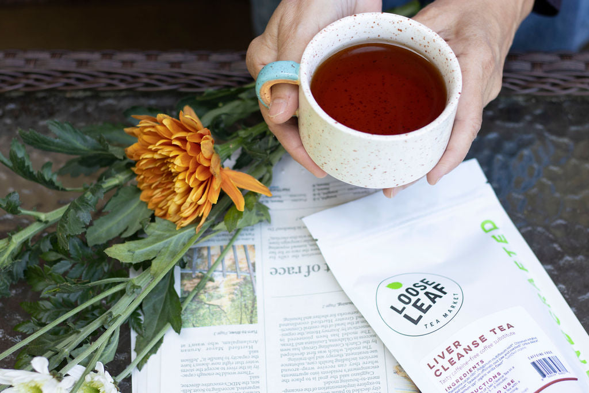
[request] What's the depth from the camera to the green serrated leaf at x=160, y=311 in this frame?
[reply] Around 21.4 inches
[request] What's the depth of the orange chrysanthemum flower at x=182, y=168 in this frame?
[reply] Around 20.1 inches
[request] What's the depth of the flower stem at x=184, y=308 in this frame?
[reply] Around 22.1 inches
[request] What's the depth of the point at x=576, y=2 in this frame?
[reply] Around 27.4 inches
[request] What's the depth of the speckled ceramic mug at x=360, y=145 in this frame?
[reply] Around 17.5 inches
